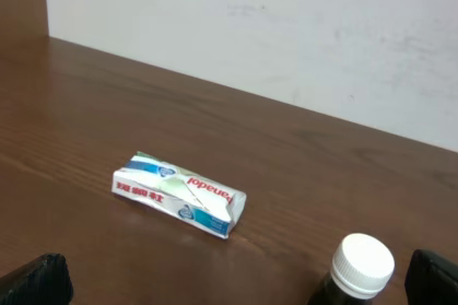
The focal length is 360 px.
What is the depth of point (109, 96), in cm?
52.7
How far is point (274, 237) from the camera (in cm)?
34.3
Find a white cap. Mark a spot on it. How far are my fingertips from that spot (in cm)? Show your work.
Where the fingertips would meet: pixel (226, 269), depth ≈ 9.5 cm
White cap: pixel (362, 261), depth ≈ 18.3 cm
Ahead = object depth - fingertip depth = 18.3 - 9.5 = 8.8 cm
Right of the fingertips ≈ 6.9 cm
Down from the fingertips ≈ 2.7 cm
Distance = √(ahead² + right² + down²) = √(8.8² + 6.9² + 2.7²) = 11.5 cm
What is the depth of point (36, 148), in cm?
39.5
